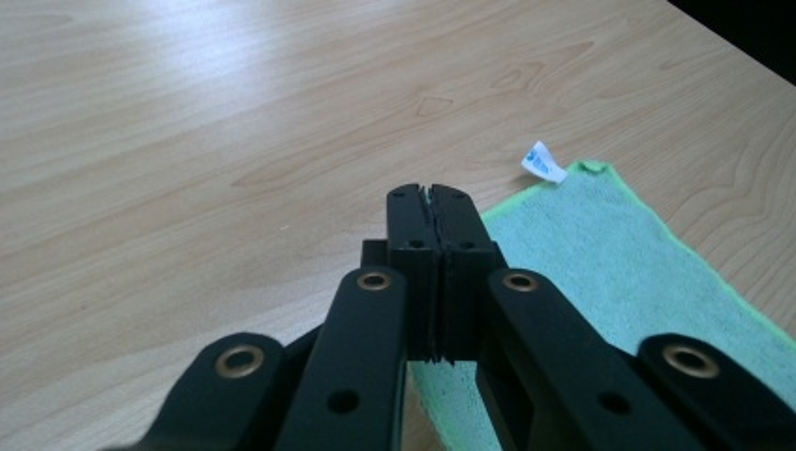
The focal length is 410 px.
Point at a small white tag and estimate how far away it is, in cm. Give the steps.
Pixel: (539, 164)
Edge pixels: (529, 150), (561, 182)
Apparent size = sqrt((561 - 529)^2 + (182 - 150)^2) = 45 px
Actual size: about 2.9 cm
Distance = focal length * actual size / apparent size = 410 * 2.9 / 45 = 26.4 cm
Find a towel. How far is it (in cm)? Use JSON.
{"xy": [575, 230], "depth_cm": 24.2}
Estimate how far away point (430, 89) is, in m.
0.286
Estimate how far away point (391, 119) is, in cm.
26.4
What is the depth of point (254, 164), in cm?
22.7
